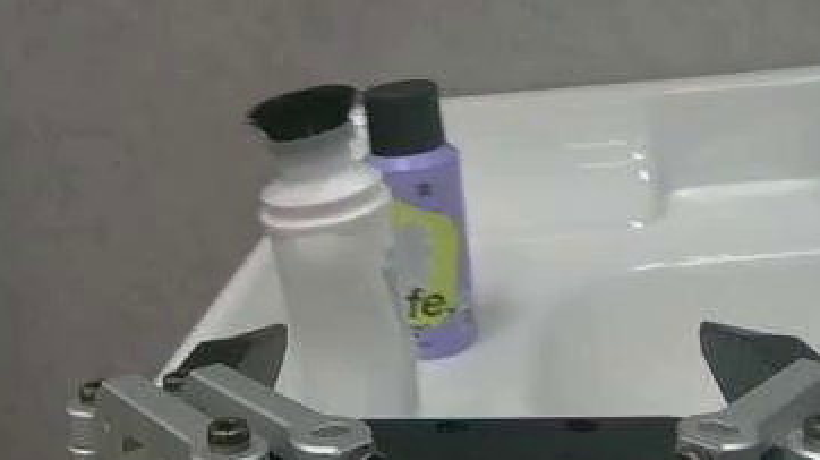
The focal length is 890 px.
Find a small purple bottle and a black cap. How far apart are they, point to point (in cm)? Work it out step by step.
Small purple bottle: pixel (413, 157), depth ≈ 37.0 cm
Black cap: pixel (404, 112), depth ≈ 36.6 cm
Gap in the image plane ≈ 1.9 cm
Depth gap = 37.0 - 36.6 = 0.4 cm
Total distance = sqrt(gap in the image plane^2 + depth gap^2) = sqrt(1.9^2 + 0.4^2) = 1.9 cm
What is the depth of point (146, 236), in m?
0.61
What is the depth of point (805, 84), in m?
0.52
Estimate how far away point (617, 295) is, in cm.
45.2
